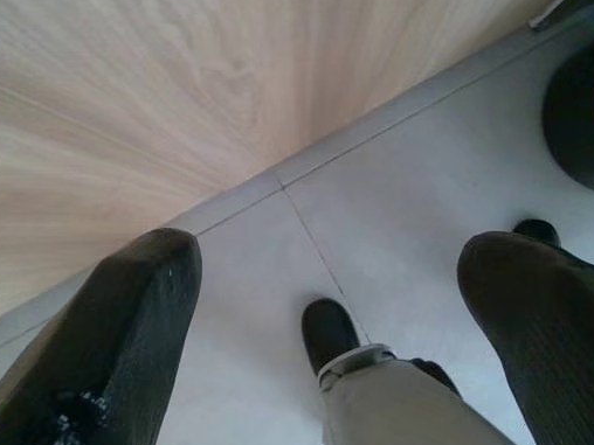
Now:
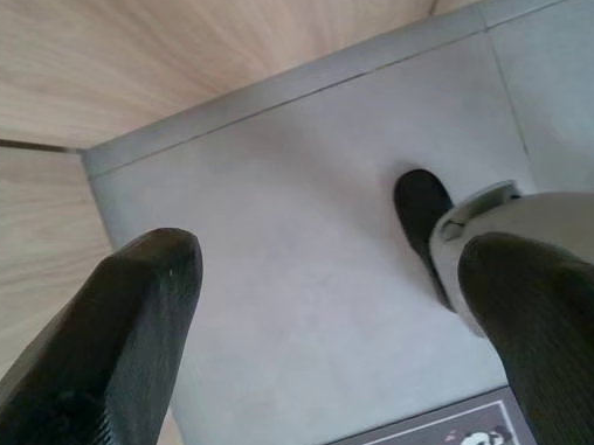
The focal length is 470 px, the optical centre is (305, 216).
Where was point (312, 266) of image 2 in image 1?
hidden
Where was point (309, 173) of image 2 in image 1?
hidden
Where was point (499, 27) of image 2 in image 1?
[293, 186]
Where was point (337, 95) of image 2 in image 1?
hidden
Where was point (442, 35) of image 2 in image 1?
[243, 201]
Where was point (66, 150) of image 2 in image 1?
out of view
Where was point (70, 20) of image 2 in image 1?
out of view
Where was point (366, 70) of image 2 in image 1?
hidden
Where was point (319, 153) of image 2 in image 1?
hidden
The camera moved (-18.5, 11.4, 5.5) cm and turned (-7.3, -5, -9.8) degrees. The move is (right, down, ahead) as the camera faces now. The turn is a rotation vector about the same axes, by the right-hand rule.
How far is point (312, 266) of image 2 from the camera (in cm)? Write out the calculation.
Same point in image 1: hidden, so can't triangulate
Depth ≈ 62.3 cm
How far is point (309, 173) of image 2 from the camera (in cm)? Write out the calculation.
Same point in image 1: hidden, so can't triangulate
Depth ≈ 61.1 cm
